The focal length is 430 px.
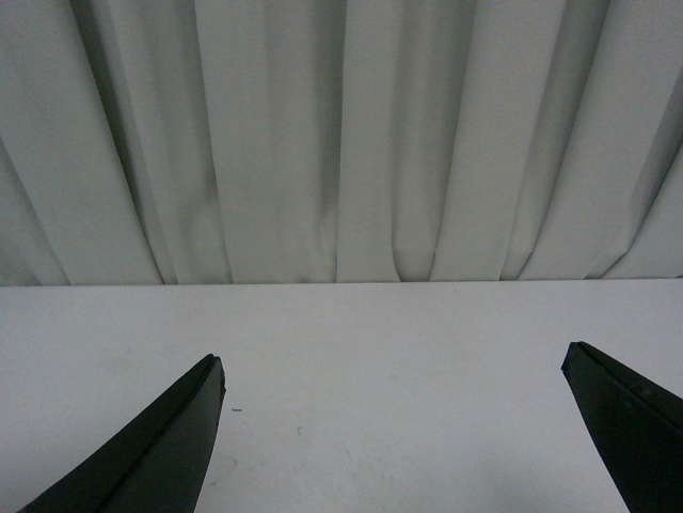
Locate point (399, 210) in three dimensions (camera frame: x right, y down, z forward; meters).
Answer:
(0.072, -0.065, 0.532)

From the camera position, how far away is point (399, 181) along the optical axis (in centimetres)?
50.9

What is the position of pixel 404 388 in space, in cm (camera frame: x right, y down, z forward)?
(6.5, 13.1, 43.8)

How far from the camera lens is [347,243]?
21.86 inches

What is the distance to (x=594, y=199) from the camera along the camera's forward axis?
510 millimetres

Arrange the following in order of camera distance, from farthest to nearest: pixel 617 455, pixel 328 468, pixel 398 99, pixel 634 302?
1. pixel 634 302
2. pixel 398 99
3. pixel 328 468
4. pixel 617 455

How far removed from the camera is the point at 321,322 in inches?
20.95

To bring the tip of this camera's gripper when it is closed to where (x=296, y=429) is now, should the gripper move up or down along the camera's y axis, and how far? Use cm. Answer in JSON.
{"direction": "down", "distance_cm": 13.3}

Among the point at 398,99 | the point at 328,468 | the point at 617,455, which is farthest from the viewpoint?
the point at 398,99

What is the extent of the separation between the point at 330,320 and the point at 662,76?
1.451 feet

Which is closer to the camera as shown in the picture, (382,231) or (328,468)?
(328,468)

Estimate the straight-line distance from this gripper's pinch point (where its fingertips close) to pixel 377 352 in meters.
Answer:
0.394

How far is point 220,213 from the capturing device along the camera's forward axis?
21.07 inches

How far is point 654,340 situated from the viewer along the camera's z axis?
1.624 ft

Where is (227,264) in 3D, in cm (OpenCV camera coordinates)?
(-15.7, 0.4, 58.7)

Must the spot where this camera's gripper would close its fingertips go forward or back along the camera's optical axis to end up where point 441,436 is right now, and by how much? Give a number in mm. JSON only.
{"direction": "forward", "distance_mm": 285}

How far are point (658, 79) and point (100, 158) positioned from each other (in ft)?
1.984

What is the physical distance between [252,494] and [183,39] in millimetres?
432

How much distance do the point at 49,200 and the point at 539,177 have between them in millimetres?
598

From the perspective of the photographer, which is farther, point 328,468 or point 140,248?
point 140,248

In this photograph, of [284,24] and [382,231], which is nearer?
[284,24]

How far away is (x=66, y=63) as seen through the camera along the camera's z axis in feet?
1.387

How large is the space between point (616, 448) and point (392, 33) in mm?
417

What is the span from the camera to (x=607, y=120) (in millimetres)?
455

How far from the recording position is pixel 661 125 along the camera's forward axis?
471mm

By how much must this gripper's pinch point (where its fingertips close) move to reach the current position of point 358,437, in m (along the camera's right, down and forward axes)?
(0.007, 0.137, 0.285)

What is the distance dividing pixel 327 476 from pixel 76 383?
11.58 inches
